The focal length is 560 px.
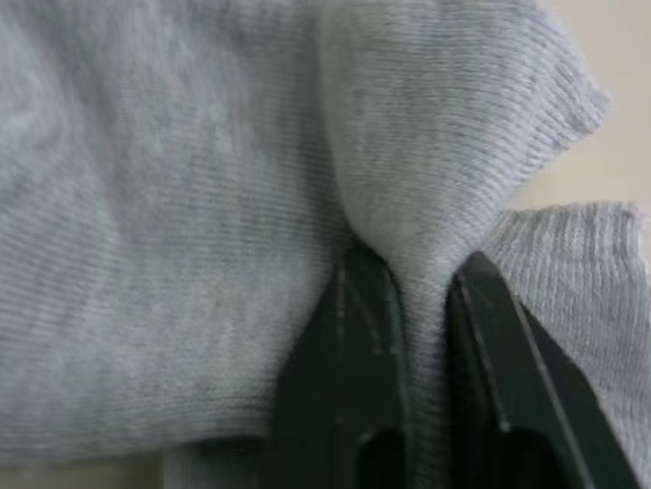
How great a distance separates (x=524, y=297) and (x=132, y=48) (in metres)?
0.07

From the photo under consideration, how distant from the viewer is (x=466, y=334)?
6.7cm

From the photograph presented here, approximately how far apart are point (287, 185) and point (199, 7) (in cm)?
3.4

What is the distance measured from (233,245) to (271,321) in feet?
0.05

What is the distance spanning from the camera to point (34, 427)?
0.231 ft

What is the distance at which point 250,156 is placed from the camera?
89mm

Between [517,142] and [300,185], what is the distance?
34mm

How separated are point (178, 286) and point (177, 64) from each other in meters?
0.04

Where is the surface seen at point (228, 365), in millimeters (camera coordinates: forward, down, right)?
(75, 16, -13)

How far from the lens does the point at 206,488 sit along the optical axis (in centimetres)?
7.3

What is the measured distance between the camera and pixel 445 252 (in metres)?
0.08

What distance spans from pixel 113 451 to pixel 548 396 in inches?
2.14

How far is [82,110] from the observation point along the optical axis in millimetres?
83

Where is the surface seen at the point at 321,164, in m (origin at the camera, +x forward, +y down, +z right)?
(0.088, -0.013, -0.001)

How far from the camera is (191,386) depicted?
74 mm

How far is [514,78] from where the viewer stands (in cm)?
8.0

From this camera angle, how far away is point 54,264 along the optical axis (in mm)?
76

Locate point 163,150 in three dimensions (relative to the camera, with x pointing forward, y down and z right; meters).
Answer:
(0.085, -0.014, -0.025)
